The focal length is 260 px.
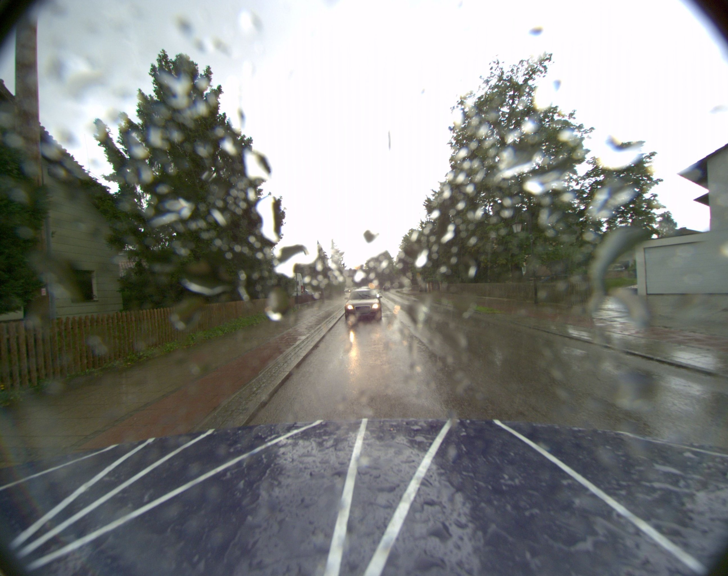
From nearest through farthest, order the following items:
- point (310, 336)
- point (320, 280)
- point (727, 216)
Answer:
point (310, 336)
point (727, 216)
point (320, 280)

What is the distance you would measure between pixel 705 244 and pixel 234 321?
19359 mm

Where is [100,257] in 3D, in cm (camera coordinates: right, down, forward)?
(-1024, -127, 987)

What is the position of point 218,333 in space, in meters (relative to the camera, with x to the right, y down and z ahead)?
(-4.85, 1.40, 8.41)

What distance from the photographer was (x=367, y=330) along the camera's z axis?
31.6 feet

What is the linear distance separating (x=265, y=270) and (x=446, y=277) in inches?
787

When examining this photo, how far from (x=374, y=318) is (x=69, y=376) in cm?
893

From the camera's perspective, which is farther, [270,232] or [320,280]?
[320,280]

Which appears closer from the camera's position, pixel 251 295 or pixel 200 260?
pixel 200 260

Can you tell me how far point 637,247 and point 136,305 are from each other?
2404cm

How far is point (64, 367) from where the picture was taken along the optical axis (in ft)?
13.9

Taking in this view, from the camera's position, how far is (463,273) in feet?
73.2

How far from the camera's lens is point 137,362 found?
18.0 ft

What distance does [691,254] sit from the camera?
36.0 feet

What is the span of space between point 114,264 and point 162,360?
7511 mm

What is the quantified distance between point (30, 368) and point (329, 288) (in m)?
31.6

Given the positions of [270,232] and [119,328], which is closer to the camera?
[119,328]

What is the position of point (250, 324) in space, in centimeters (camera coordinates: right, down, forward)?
(-476, 139, 1060)

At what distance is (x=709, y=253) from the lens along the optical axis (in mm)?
10559

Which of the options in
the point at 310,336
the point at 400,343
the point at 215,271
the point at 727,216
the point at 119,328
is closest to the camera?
the point at 119,328

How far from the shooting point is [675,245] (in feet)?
36.9

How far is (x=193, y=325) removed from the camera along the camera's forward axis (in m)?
7.44

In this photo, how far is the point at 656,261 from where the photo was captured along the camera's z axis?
11.9 m
